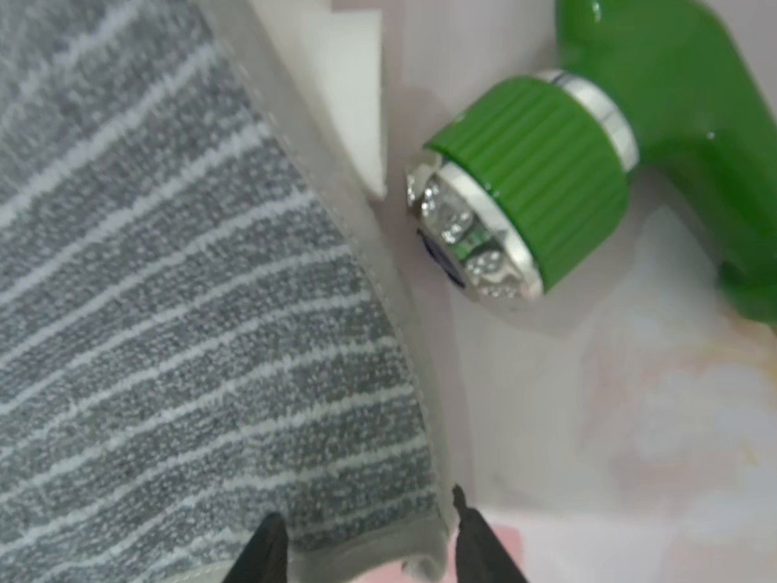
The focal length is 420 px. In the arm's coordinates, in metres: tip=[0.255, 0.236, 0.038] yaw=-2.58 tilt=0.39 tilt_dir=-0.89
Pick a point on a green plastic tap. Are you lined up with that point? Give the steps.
Green plastic tap: pixel (518, 181)
Spot straight below the gripper: (371, 516)
Error right in the picture ≈ 0.024 m
Error up in the picture ≈ 0.071 m
Picture right, in the arm's axes = (cos(yaw), sin(yaw)) = (cos(-2.58), sin(-2.58)) = (-0.846, -0.533)
Picture up, in the arm's axes = (-sin(yaw), cos(yaw)) = (0.533, -0.846)
Move = error right · picture right + error up · picture up = 0.024 · (-0.846, -0.533) + 0.071 · (0.533, -0.846) = (0.018, -0.073) m
Target = tip + move = (0.255, 0.236) + (0.018, -0.073) = (0.273, 0.163) m
Distance to move = √(0.018² + (-0.073)²) = 0.075 m
Lined up (within 0.02 m)? 0.075 ≥ 0.02, so no
